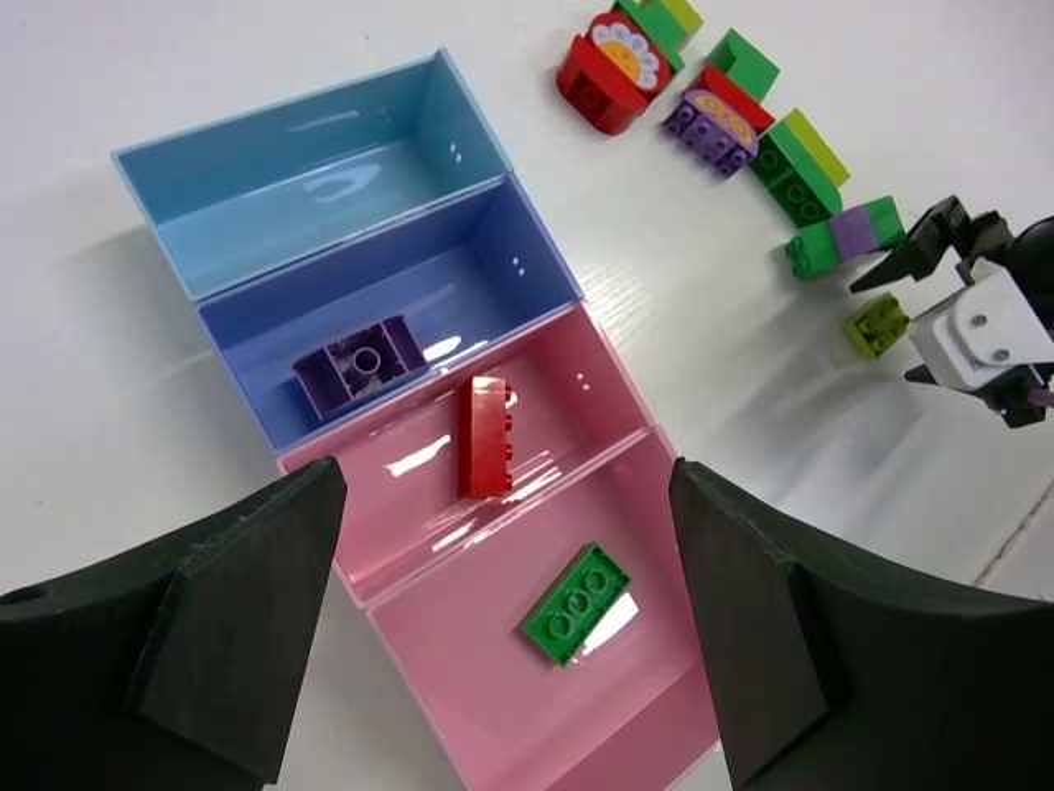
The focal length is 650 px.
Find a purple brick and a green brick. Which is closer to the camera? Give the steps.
Purple brick: pixel (850, 229), depth ~ 43.1 cm
Green brick: pixel (590, 585), depth ~ 37.0 cm
Comparison: 37.0 < 43.1
Closer: green brick
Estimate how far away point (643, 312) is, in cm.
42.4
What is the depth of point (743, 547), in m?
0.10
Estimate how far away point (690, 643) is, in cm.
38.9
